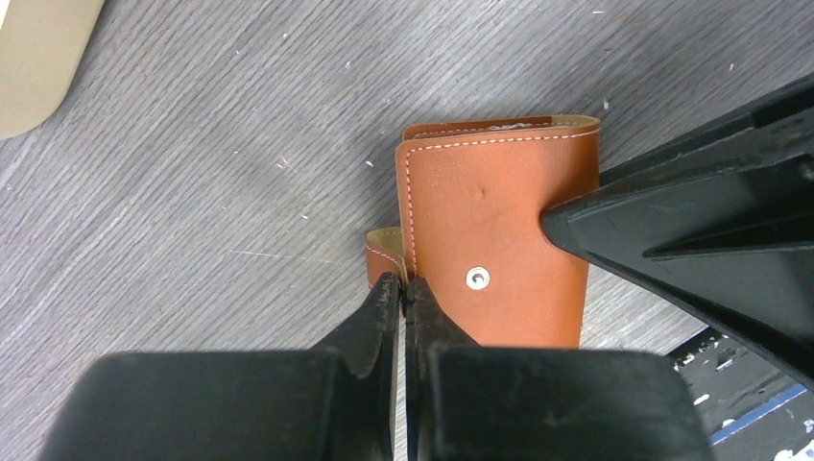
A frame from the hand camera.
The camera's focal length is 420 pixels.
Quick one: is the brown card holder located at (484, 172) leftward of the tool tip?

No.

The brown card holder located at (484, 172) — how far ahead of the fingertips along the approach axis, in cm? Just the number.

2.2

